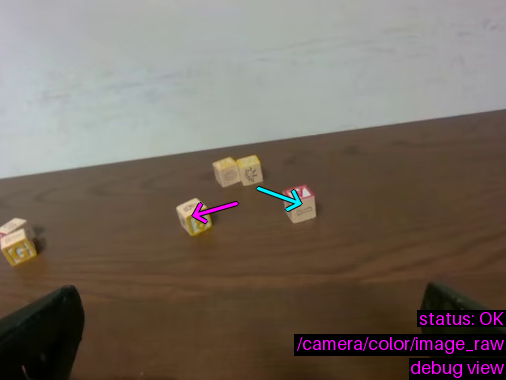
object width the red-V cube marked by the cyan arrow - 3 cm.
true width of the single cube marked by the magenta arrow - 4 cm.
